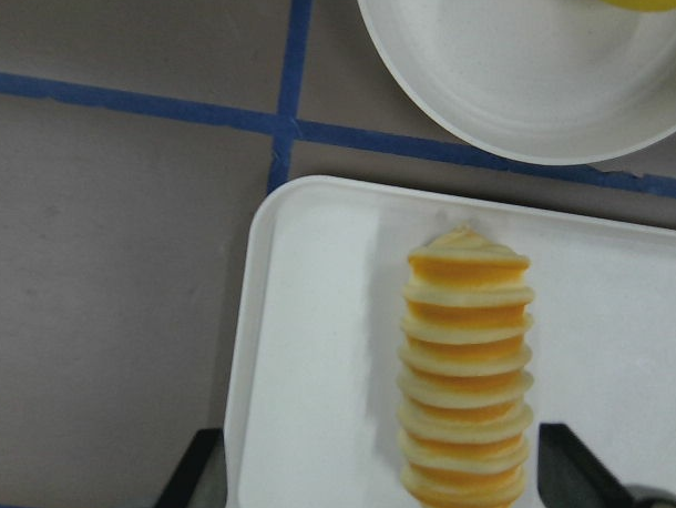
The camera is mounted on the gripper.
So how far away from us is the surface at (279,171) in this picture?
(A) 71.3 inches (B) 19.7 inches (C) 10.3 inches (D) 37.4 inches
C

For this image, is the camera closer to the surface at (478,392) or not, when compared with the surface at (82,443)?
(A) No (B) Yes
B

From the camera, how far is the surface at (88,196)?
(A) 22.4 inches (B) 48.4 inches (C) 4.8 inches (D) 10.3 inches
D

